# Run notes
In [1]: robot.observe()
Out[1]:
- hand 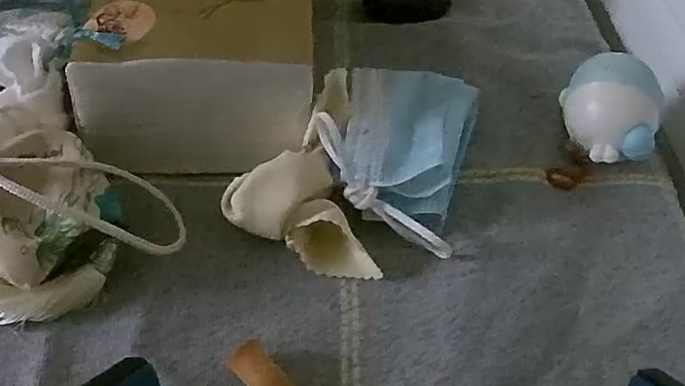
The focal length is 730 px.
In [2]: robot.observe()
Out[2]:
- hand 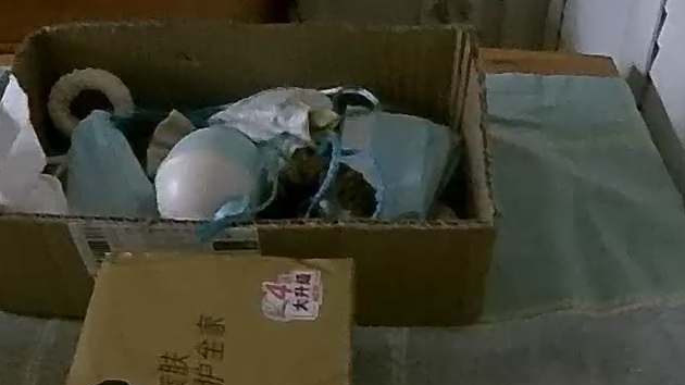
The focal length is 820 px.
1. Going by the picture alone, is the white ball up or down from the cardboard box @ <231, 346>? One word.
Up
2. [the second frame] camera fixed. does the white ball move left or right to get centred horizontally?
Right
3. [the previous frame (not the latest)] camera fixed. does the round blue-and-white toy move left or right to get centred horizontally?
Left
